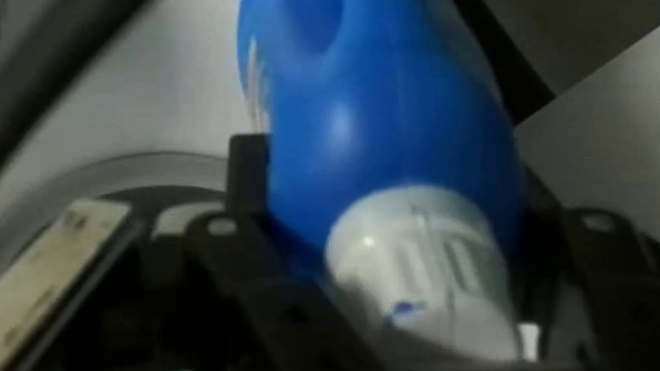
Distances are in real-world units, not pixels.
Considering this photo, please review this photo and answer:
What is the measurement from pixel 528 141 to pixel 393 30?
0.406m

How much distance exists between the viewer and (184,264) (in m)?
0.128

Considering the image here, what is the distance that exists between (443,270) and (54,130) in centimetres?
17.7

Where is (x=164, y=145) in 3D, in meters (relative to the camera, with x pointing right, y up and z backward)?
(-0.054, 0.013, -0.260)

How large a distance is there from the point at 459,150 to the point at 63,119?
0.539 ft

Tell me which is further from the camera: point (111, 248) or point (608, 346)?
point (111, 248)

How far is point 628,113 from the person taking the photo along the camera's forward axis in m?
0.481

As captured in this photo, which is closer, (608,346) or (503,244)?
(608,346)

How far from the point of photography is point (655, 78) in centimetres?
48.7

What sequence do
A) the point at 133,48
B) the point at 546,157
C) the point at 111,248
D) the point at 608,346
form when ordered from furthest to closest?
the point at 546,157 → the point at 133,48 → the point at 111,248 → the point at 608,346

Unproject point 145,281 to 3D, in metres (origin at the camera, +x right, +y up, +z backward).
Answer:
(-0.029, -0.015, -0.126)

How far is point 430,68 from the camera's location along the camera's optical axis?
0.137m

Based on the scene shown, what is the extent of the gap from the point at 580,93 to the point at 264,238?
44.1 centimetres

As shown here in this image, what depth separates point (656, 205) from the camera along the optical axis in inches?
16.21

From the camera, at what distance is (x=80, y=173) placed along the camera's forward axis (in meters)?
0.265

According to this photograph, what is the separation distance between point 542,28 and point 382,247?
1.098 metres

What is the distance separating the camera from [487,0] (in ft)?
3.756

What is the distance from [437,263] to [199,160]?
5.99 inches

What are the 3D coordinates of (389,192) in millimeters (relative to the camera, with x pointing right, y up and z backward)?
(9, -1, -129)

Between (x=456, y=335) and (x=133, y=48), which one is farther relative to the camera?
(x=133, y=48)

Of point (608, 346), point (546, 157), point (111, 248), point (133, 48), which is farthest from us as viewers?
point (546, 157)

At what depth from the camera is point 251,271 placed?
11.7cm

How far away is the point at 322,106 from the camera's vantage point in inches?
5.37
